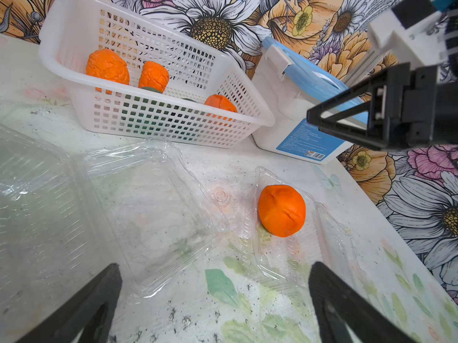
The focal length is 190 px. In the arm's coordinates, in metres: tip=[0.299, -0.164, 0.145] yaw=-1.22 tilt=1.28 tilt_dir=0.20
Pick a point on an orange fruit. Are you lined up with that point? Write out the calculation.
Orange fruit: pixel (282, 205)
Where the gripper would land if lowered straight down: (153, 320)
Offset right in the picture ≈ 0.153 m
Offset up in the picture ≈ 0.136 m
Picture right, in the arm's axes = (cos(yaw), sin(yaw)) = (cos(-1.22), sin(-1.22)) = (0.344, -0.939)
Picture up, in the arm's axes = (-sin(yaw), cos(yaw)) = (0.939, 0.344)
Move = offset right * picture right + offset up * picture up = 0.153 * (0.344, -0.939) + 0.136 * (0.939, 0.344) = (0.180, -0.097) m
Goal = tip + move = (0.299, -0.164) + (0.180, -0.097) = (0.479, -0.261) m
Length of the move = sqrt(0.180^2 + (-0.097)^2) = 0.204 m
Lined up (within 0.02 m)? 0.204 >= 0.02, so no
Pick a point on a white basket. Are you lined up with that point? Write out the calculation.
White basket: pixel (85, 26)
Where the gripper would land if lowered straight down: (153, 320)
Offset right in the picture ≈ -0.216 m
Offset up in the picture ≈ 0.365 m
Picture right, in the arm's axes = (cos(yaw), sin(yaw)) = (cos(-1.22), sin(-1.22)) = (0.344, -0.939)
Picture up, in the arm's axes = (-sin(yaw), cos(yaw)) = (0.939, 0.344)
Move = offset right * picture right + offset up * picture up = -0.216 * (0.344, -0.939) + 0.365 * (0.939, 0.344) = (0.268, 0.328) m
Goal = tip + move = (0.299, -0.164) + (0.268, 0.328) = (0.567, 0.164) m
Length of the move = sqrt(0.268^2 + 0.328^2) = 0.424 m
Lined up (within 0.02 m)? 0.424 >= 0.02, so no
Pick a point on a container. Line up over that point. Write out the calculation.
Container: pixel (293, 85)
Where the gripper would land if lowered straight down: (153, 320)
Offset right in the picture ≈ 0.162 m
Offset up in the picture ≈ 0.342 m
Picture right, in the arm's axes = (cos(yaw), sin(yaw)) = (cos(-1.22), sin(-1.22)) = (0.344, -0.939)
Picture up, in the arm's axes = (-sin(yaw), cos(yaw)) = (0.939, 0.344)
Move = offset right * picture right + offset up * picture up = 0.162 * (0.344, -0.939) + 0.342 * (0.939, 0.344) = (0.377, -0.034) m
Goal = tip + move = (0.299, -0.164) + (0.377, -0.034) = (0.676, -0.198) m
Length of the move = sqrt(0.377^2 + (-0.034)^2) = 0.379 m
Lined up before moving (within 0.02 m)? 0.379 >= 0.02, so no
